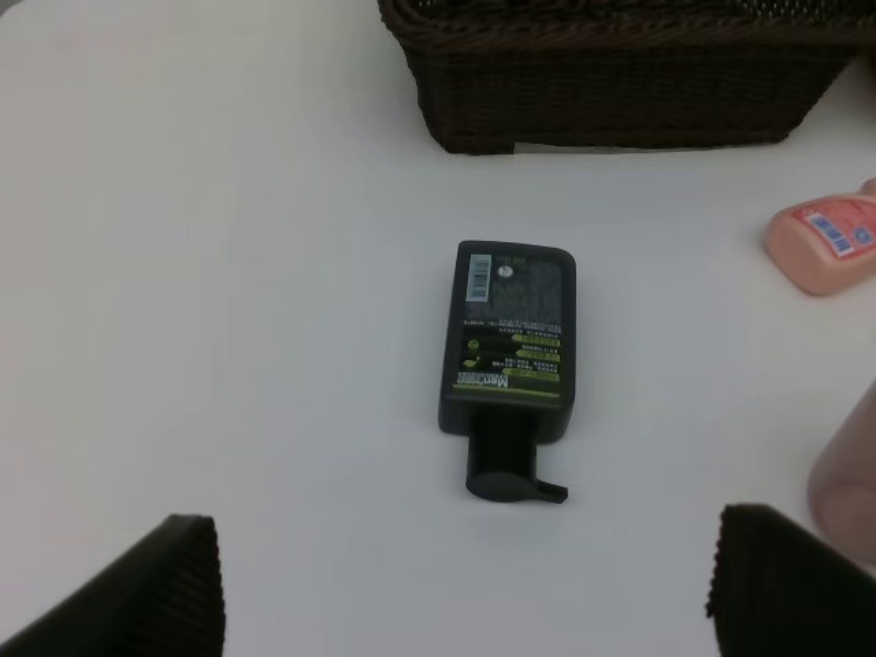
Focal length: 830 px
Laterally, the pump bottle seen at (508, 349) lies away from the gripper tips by three centimetres to the right.
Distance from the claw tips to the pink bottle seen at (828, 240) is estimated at thirty-nine centimetres.
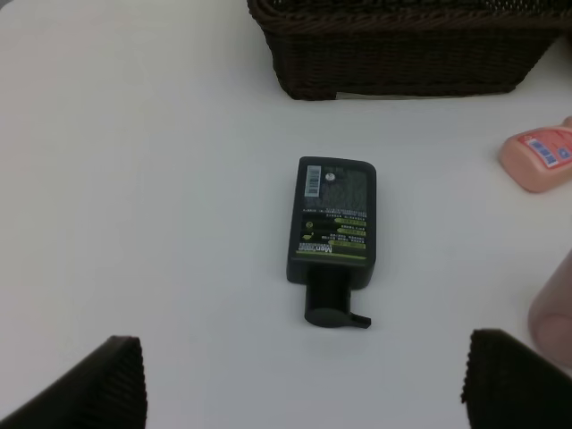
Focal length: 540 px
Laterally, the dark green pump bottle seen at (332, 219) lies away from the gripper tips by three centimetres to the right.
